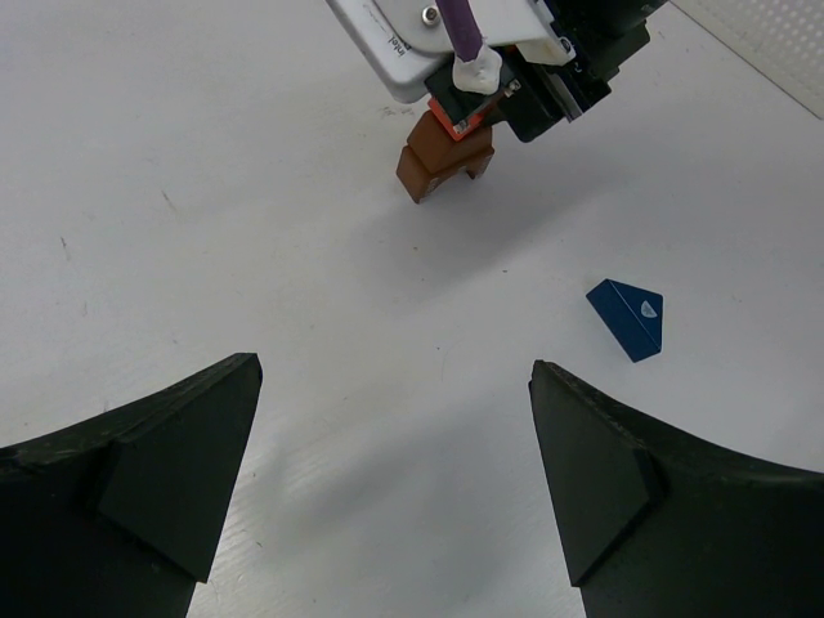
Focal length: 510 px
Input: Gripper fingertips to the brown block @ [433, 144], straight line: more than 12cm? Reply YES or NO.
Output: YES.
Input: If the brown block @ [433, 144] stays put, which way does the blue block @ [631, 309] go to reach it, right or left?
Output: left
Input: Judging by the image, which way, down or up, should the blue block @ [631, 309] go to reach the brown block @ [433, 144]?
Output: up
